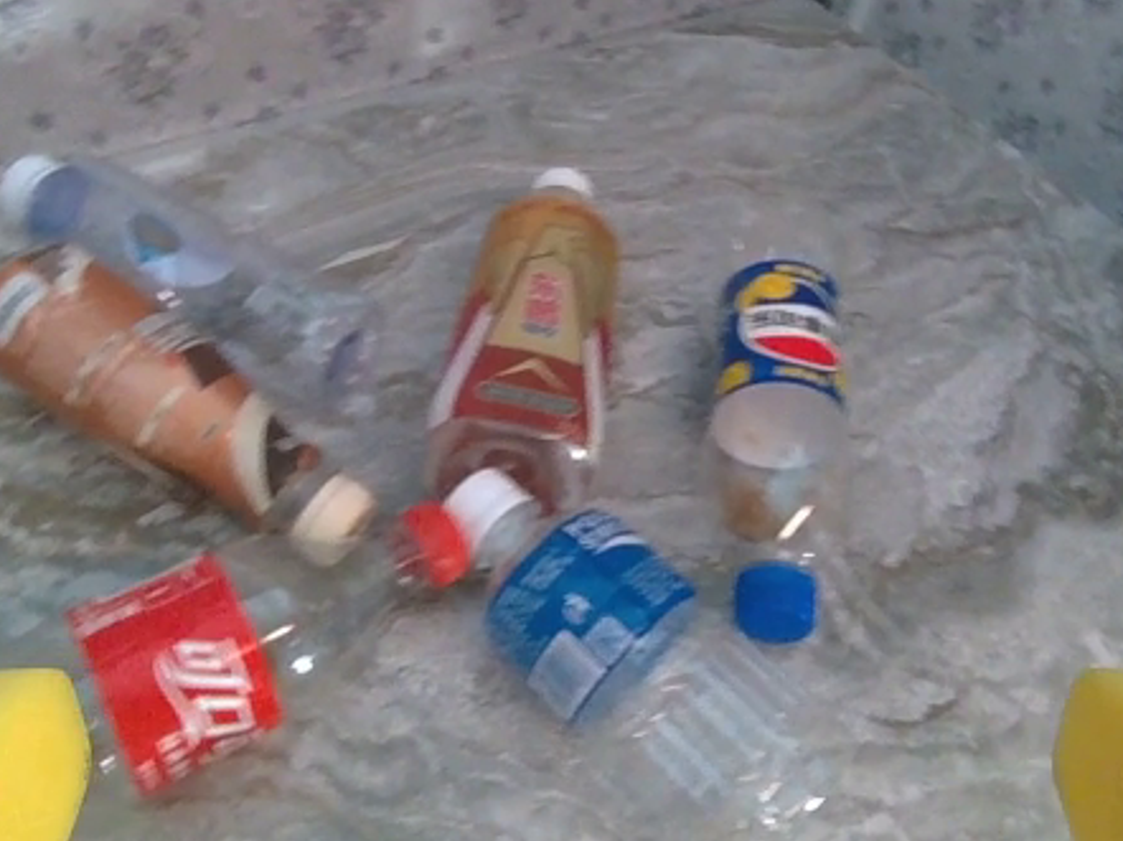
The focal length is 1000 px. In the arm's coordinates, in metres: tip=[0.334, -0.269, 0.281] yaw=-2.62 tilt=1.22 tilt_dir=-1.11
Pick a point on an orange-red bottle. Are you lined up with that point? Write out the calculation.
Orange-red bottle: at (542, 316)
Going straight down, the gripper lands: below the image
Offset right in the image ≈ 0.021 m
Offset up in the image ≈ 0.251 m
Image right, in the arm's axes = (cos(yaw), sin(yaw)) = (cos(-2.62), sin(-2.62)) = (-0.867, -0.498)
Image up, in the arm's axes = (-sin(yaw), cos(yaw)) = (0.498, -0.867)
Move = offset right × image right + offset up × image up = 0.021 × (-0.867, -0.498) + 0.251 × (0.498, -0.867) = (0.107, -0.228) m
Goal = tip + move = (0.334, -0.269) + (0.107, -0.228) = (0.441, -0.497) m
Distance to move = √(0.107² + (-0.228)²) = 0.252 m
Lined up (within 0.02 m)? 0.252 ≥ 0.02, so no
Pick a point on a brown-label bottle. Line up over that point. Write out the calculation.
Brown-label bottle: at (146, 379)
Going straight down, the gripper lands: below the image
Offset right in the image ≈ -0.122 m
Offset up in the image ≈ 0.206 m
Image right, in the arm's axes = (cos(yaw), sin(yaw)) = (cos(-2.62), sin(-2.62)) = (-0.867, -0.498)
Image up, in the arm's axes = (-sin(yaw), cos(yaw)) = (0.498, -0.867)
Move = offset right × image right + offset up × image up = -0.122 × (-0.867, -0.498) + 0.206 × (0.498, -0.867) = (0.208, -0.118) m
Goal = tip + move = (0.334, -0.269) + (0.208, -0.118) = (0.542, -0.387) m
Distance to move = √(0.208² + (-0.118)²) = 0.239 m
Already lined up (within 0.02 m)? 0.239 ≥ 0.02, so no
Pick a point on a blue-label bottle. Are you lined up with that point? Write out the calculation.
Blue-label bottle: at (590, 605)
Going straight down, the gripper lands: below the image
Offset right in the image ≈ 0.041 m
Offset up in the image ≈ 0.129 m
Image right, in the arm's axes = (cos(yaw), sin(yaw)) = (cos(-2.62), sin(-2.62)) = (-0.867, -0.498)
Image up, in the arm's axes = (-sin(yaw), cos(yaw)) = (0.498, -0.867)
Move = offset right × image right + offset up × image up = 0.041 × (-0.867, -0.498) + 0.129 × (0.498, -0.867) = (0.029, -0.132) m
Goal = tip + move = (0.334, -0.269) + (0.029, -0.132) = (0.363, -0.401) m
Distance to move = √(0.029² + (-0.132)²) = 0.135 m
Lined up (within 0.02 m)? 0.135 ≥ 0.02, so no
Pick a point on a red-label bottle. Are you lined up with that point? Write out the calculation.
Red-label bottle: at (186, 669)
Going straight down, the gripper lands: below the image
Offset right in the image ≈ -0.080 m
Offset up in the image ≈ 0.096 m
Image right, in the arm's axes = (cos(yaw), sin(yaw)) = (cos(-2.62), sin(-2.62)) = (-0.867, -0.498)
Image up, in the arm's axes = (-sin(yaw), cos(yaw)) = (0.498, -0.867)
Move = offset right × image right + offset up × image up = -0.080 × (-0.867, -0.498) + 0.096 × (0.498, -0.867) = (0.117, -0.043) m
Goal = tip + move = (0.334, -0.269) + (0.117, -0.043) = (0.451, -0.312) m
Distance to move = √(0.117² + (-0.043)²) = 0.125 m
Lined up (within 0.02 m)? 0.125 ≥ 0.02, so no
